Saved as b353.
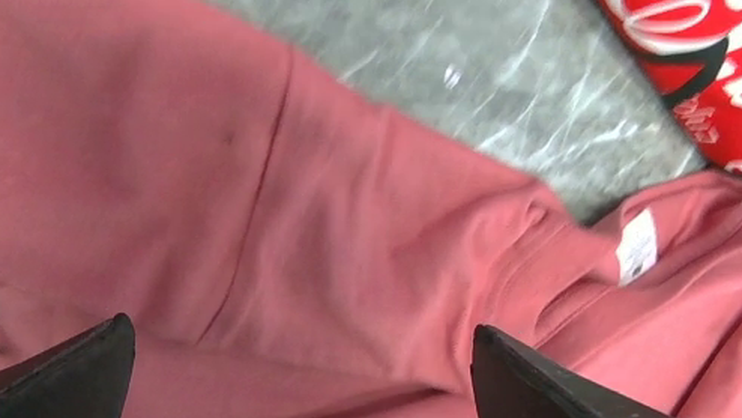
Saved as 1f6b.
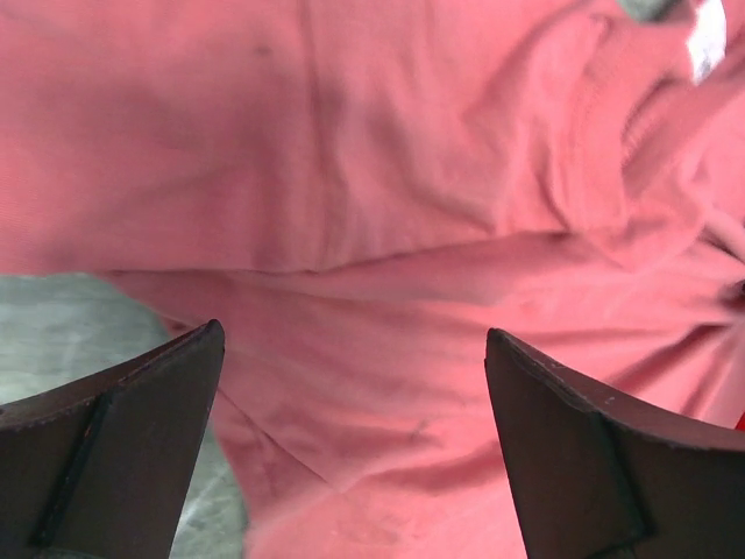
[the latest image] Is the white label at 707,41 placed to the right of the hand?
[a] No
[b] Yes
[b] Yes
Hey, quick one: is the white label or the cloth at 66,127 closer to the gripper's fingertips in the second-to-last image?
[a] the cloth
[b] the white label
[a] the cloth
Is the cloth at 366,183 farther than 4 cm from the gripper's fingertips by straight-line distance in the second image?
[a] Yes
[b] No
[a] Yes
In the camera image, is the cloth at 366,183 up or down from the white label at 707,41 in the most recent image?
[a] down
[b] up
[a] down
